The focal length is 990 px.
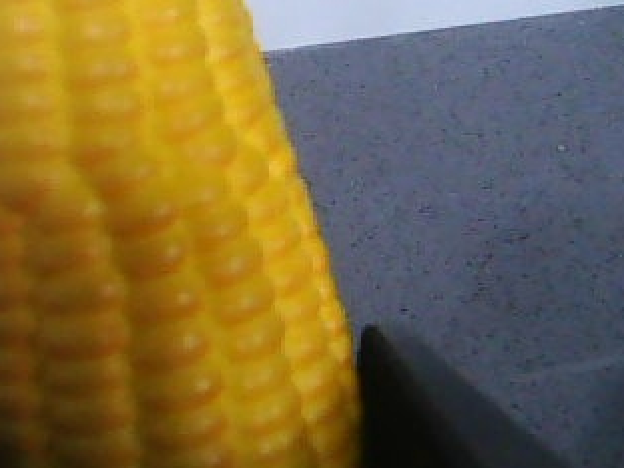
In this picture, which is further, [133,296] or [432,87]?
[432,87]

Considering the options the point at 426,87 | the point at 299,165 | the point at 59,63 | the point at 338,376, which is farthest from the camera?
the point at 426,87

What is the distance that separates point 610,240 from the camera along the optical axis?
0.596 meters

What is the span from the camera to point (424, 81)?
648 mm

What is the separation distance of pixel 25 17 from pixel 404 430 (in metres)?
0.054

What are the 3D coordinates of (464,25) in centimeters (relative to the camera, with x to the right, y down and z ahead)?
(10.3, -14.2, 68.8)

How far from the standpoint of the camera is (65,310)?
91 mm

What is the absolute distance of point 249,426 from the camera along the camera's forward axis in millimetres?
98

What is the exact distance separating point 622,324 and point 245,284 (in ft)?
1.628

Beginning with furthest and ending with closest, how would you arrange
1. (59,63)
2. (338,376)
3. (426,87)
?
(426,87) > (338,376) > (59,63)

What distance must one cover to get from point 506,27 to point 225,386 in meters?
0.633

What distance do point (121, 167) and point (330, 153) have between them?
512mm

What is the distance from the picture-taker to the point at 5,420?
0.317 ft

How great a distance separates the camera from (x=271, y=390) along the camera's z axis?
0.326 feet

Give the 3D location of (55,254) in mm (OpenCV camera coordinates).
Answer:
(-24, 2, 90)

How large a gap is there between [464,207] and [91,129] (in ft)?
1.691

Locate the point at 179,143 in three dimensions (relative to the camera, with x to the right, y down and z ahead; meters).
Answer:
(-0.012, -0.008, 0.092)

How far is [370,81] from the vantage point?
640mm

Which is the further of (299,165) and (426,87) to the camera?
(426,87)

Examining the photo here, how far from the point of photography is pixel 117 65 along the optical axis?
8.8 cm

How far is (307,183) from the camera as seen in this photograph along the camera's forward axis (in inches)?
22.93

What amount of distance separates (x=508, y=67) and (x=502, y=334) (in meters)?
0.207

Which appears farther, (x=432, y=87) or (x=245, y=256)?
(x=432, y=87)
